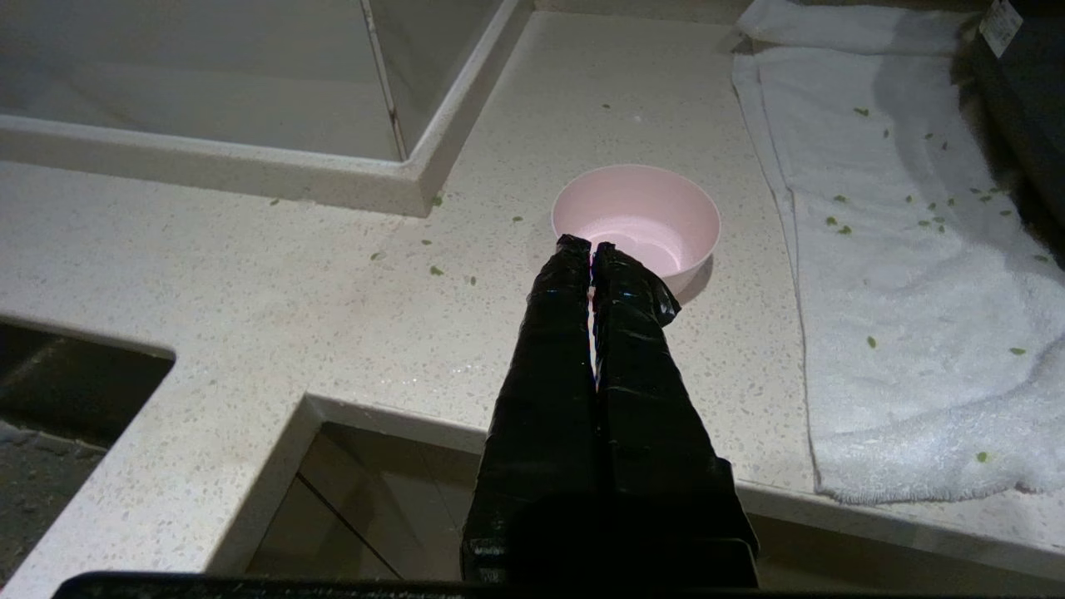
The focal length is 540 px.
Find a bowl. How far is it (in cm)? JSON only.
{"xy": [634, 206], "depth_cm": 44.5}
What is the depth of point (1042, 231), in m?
0.39
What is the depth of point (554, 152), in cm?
49.5
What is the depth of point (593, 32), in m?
0.64
